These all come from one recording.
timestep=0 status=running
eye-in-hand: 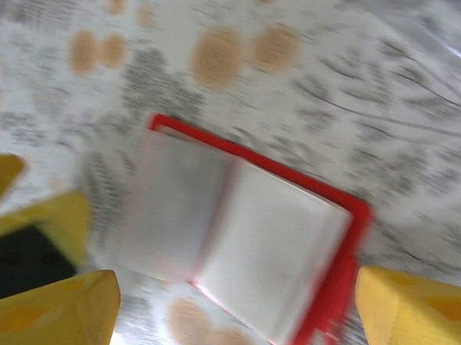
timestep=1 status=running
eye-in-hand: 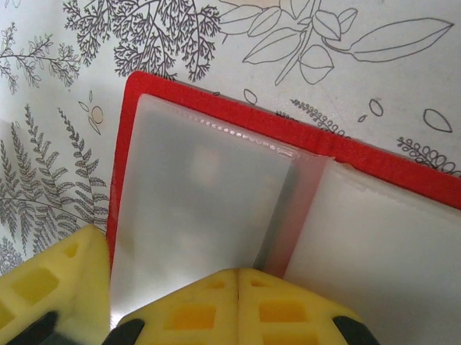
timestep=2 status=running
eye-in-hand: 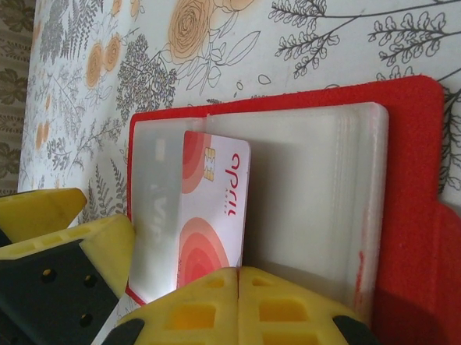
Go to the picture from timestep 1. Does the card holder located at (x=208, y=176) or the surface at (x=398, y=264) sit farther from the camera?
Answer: The card holder located at (x=208, y=176) is further away.
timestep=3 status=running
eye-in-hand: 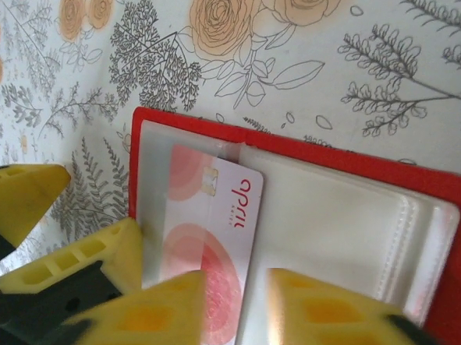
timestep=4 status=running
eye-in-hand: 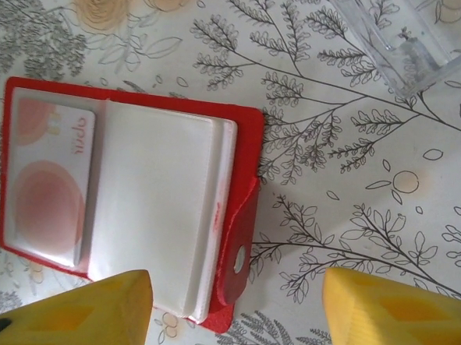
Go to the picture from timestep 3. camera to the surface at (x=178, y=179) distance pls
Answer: About 14.7 cm from the camera.
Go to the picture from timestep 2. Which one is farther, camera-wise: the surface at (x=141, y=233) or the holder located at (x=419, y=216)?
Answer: The surface at (x=141, y=233).
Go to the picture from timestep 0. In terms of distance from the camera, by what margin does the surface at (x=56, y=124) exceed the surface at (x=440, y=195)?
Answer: Around 15.5 cm deeper.
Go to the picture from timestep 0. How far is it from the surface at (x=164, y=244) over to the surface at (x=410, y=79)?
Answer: Roughly 18.6 cm in a straight line.
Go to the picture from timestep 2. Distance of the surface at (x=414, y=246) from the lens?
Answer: That's 7.1 cm.
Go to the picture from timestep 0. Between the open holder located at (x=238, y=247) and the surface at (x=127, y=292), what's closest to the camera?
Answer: The open holder located at (x=238, y=247) is nearer.
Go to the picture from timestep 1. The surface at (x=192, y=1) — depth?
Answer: 9.5 cm.
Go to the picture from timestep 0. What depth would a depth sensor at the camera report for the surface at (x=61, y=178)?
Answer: Estimated at 30.0 cm.
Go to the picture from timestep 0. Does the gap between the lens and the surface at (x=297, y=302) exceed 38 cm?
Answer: no
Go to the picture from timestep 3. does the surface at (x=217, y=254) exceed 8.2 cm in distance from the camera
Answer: yes
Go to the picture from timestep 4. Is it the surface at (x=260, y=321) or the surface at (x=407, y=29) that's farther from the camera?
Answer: That would be the surface at (x=260, y=321).
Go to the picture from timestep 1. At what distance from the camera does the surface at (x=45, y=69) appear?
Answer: I'd say 14.2 cm.
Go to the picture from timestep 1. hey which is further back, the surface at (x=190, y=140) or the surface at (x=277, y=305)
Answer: That's the surface at (x=190, y=140).
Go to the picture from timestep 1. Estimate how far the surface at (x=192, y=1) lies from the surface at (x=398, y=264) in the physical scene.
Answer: Estimated: 9.6 cm.
